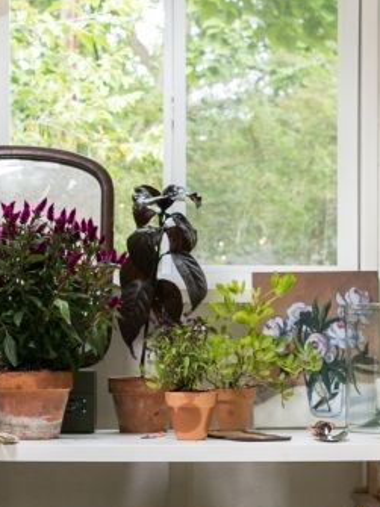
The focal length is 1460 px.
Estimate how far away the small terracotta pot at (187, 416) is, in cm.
335.2
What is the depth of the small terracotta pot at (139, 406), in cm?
359.2
